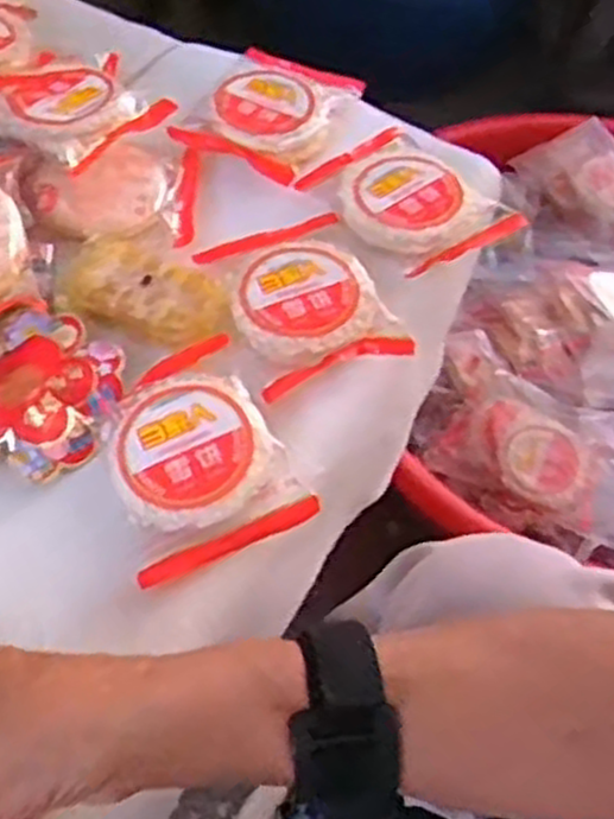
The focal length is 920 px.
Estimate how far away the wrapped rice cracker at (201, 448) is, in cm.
45.0
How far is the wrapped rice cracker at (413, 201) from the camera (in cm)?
55.8
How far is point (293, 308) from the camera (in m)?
0.503
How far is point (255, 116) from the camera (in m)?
0.599
